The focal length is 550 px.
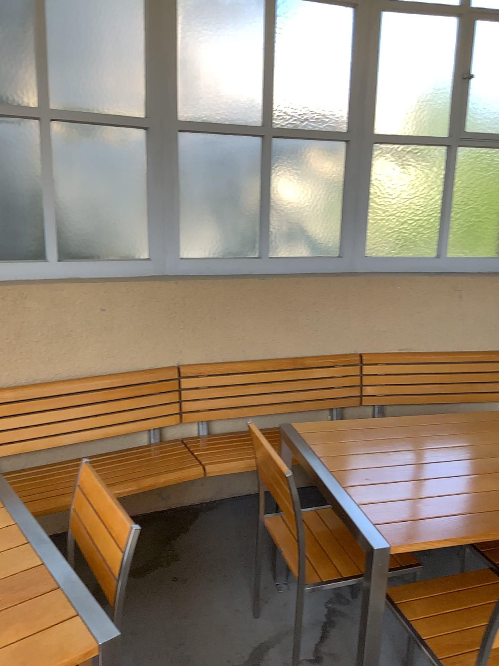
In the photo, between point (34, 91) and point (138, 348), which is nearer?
point (34, 91)

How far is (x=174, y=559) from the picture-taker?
2.60 meters

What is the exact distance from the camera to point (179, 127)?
283 centimetres

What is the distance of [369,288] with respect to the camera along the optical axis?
3.20m

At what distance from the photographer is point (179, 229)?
9.69 ft

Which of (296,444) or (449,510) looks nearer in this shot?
(449,510)

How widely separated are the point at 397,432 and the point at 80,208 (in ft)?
5.98

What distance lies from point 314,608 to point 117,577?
1216 millimetres

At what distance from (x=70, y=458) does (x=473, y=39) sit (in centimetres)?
312

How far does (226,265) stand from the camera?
9.82 ft

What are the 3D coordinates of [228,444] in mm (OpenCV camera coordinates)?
(-103, 619, 2883)

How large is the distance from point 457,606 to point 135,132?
2.45 m

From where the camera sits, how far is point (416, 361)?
328 cm

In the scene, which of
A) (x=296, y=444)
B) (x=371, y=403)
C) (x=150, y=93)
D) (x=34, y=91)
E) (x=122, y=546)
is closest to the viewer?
(x=122, y=546)

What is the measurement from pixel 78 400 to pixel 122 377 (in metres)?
0.24

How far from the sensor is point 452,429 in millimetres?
2354

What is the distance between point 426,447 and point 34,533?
1.49 m

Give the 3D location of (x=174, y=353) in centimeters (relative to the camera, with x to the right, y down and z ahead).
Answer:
(-39, 15, 293)

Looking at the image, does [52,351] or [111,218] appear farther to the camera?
[111,218]

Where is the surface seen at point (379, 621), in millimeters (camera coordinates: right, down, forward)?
(449, 1013, 1899)

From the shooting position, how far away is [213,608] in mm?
2291

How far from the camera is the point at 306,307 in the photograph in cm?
313

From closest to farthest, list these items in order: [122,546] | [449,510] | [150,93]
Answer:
[122,546]
[449,510]
[150,93]
